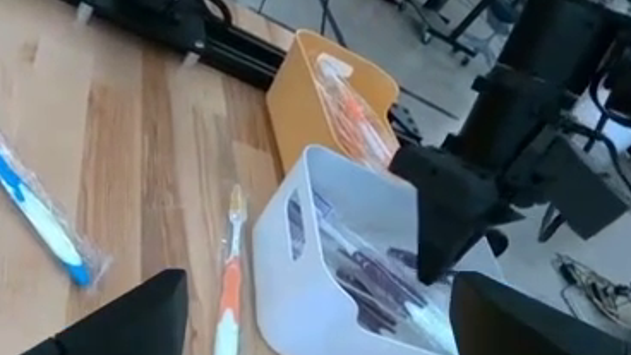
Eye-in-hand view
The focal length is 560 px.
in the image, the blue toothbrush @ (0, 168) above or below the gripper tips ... above
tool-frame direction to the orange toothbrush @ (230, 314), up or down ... down
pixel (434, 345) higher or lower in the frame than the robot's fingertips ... lower
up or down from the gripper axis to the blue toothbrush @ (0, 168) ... down
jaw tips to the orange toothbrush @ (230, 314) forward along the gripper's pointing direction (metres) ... 0.217
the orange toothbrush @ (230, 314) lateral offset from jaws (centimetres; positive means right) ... -3.5
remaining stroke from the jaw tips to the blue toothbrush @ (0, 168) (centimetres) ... 21.9
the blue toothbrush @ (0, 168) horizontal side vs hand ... left
